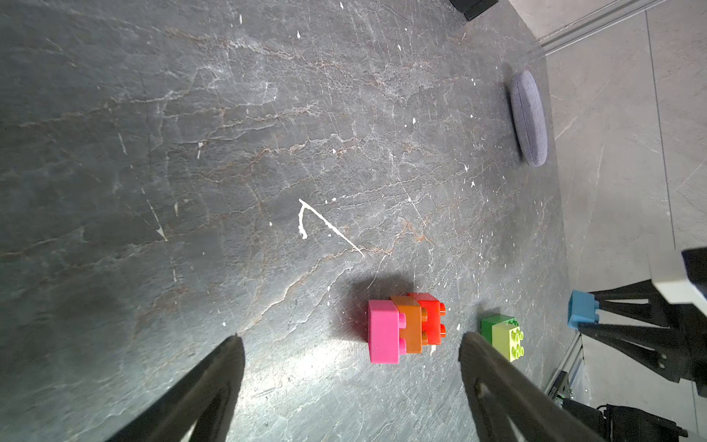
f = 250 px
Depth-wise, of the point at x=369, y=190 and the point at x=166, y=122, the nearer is the point at x=166, y=122.
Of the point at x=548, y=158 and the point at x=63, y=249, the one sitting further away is the point at x=548, y=158.
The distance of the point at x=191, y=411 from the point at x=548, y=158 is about 0.76 meters.
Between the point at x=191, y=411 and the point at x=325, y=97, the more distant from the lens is the point at x=325, y=97.
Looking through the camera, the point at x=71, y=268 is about 0.10 meters away.
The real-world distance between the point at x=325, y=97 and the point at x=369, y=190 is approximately 0.07 meters.
